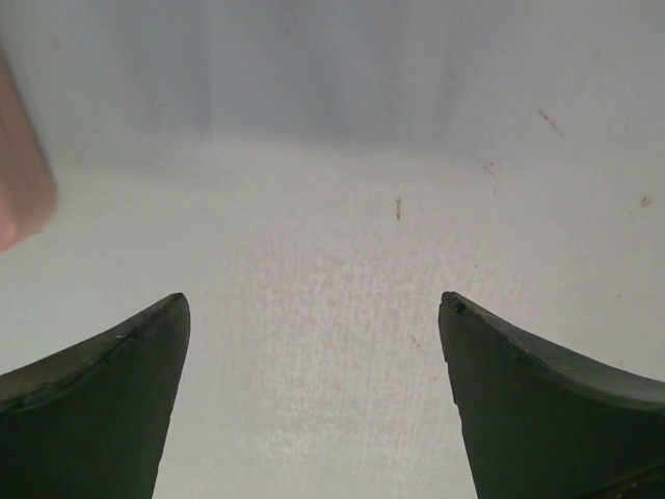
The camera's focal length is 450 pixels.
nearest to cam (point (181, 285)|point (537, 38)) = Point (537, 38).
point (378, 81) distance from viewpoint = 0.166 m.
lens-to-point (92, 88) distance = 0.163 m.
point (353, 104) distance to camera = 0.169 m.
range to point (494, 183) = 0.185 m.
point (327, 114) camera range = 0.170 m.
